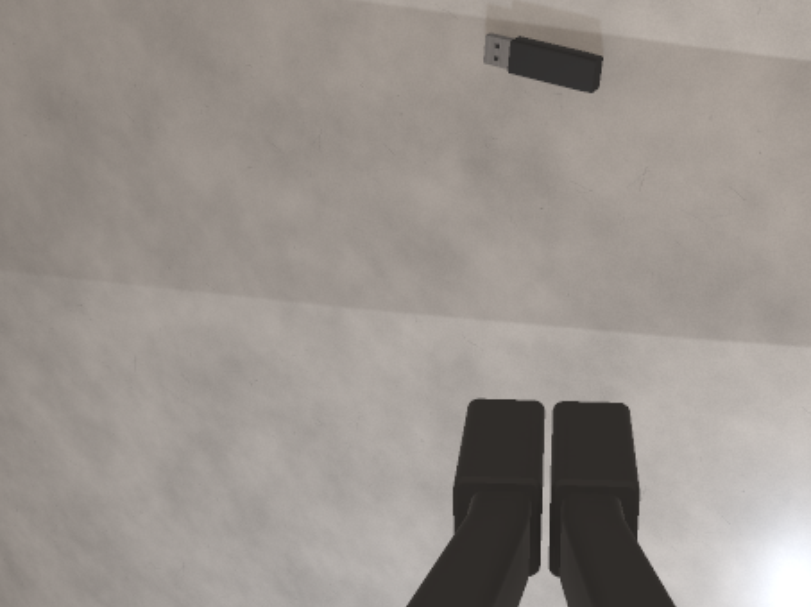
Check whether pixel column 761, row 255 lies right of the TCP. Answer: Yes.
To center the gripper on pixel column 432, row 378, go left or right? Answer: Should be left.
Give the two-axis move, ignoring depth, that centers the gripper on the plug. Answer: Slide 0.5 centimetres to the left and 0.4 centimetres up.
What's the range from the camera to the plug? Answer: The plug sits about 36.9 centimetres away.
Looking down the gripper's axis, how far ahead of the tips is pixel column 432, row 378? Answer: About 30.4 centimetres along the axis.
